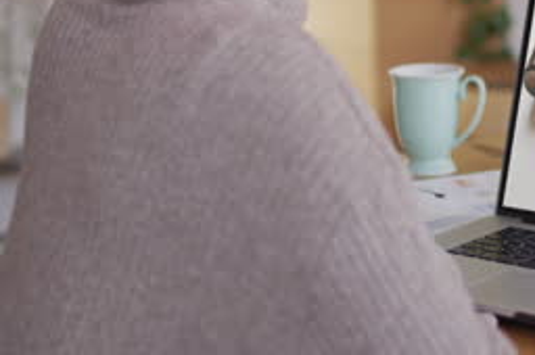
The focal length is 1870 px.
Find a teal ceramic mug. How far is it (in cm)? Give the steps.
Pixel: (433, 113)
Endpoints: (429, 176), (435, 65)
Span in pixels = sqrt((435 - 429)^2 + (176 - 65)^2) = 111 px
Physical span: about 12.6 cm
Depth = focal length * physical span / span in pixels = 1870 * 12.6 / 111 = 212.3 cm
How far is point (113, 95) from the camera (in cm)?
139.8
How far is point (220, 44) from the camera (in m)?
1.36
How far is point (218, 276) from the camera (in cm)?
136.0
